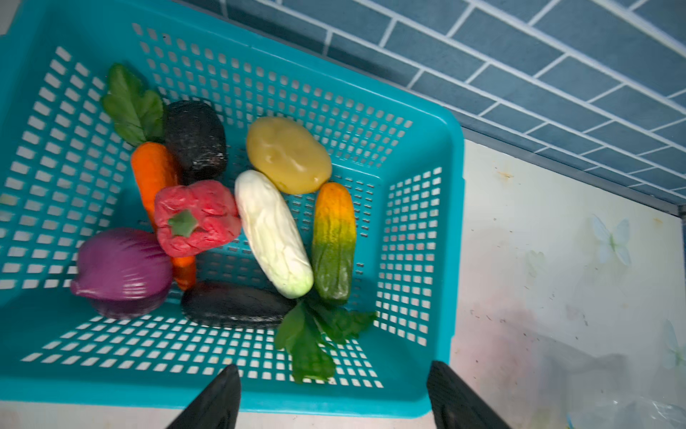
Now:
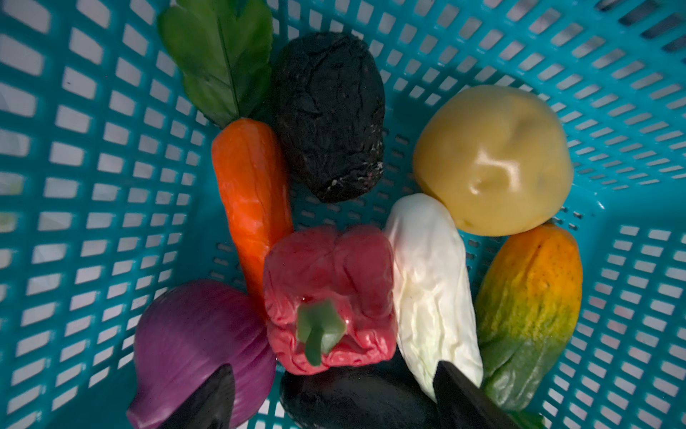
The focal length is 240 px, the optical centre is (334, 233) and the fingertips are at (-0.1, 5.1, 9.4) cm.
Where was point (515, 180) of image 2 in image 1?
[283, 153]
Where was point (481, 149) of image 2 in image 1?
[261, 140]
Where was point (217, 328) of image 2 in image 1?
[130, 242]
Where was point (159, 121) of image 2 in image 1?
[100, 142]
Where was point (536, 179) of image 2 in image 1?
[294, 151]
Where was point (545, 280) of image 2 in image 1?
[327, 206]
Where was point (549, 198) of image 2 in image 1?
[312, 163]
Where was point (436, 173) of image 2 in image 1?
[253, 158]
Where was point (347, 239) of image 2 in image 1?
[196, 183]
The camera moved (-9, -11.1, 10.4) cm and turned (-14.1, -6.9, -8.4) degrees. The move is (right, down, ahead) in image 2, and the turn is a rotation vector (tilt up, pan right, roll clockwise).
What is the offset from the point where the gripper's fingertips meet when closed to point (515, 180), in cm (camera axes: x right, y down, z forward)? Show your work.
Match in image 1: (283, 153)
Lens distortion: small
Without the rotation = (283, 153) rotated by (14.1, 6.9, 8.4) degrees = (326, 77)
Parallax in x = 326 - 515 = -189 px
Pixels from centre = 326 - 334 = -8 px
Depth = (focal length · move right - pixels from centre · move ahead) / parallax = (240 · (-9) - (-8) · 10.4) / (-189) = (-2160 - (-83.2)) / (-189) = -2076.8 / (-189) = 11.0 cm
Right of the camera = (x - centre x) · depth / focal length = (515 - 334) · 11.0 / 240 = 8.3 cm
Down from the camera = (y - centre y) · depth / focal length = (180 - 233) · 11.0 / 240 = -2.4 cm
From the fingertips = (right, down, depth) - fingertips = (8.3, -2.4, 11.0) - (-0.1, 5.1, 9.4) = (8.4, -7.5, 1.6) cm
Between the fingers? no
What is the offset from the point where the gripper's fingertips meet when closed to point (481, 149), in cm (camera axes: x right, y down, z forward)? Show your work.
Match in image 1: (261, 140)
Lens distortion: small
Without the rotation = (261, 140) rotated by (14.1, 6.9, 8.4) degrees = (304, 58)
Parallax in x = 304 - 481 = -177 px
Pixels from centre = 304 - 334 = -30 px
Depth = (focal length · move right - pixels from centre · move ahead) / parallax = (240 · (-9) - (-30) · 10.4) / (-177) = (-2160 - (-312)) / (-177) = -1848 / (-177) = 10.4 cm
Right of the camera ≈ 6.4 cm
Down from the camera ≈ -3.5 cm
From the fingertips = (right, down, depth) - fingertips = (6.4, -3.5, 10.4) - (-0.1, 5.1, 9.4) = (6.5, -8.6, 1.0) cm
Between the fingers? no
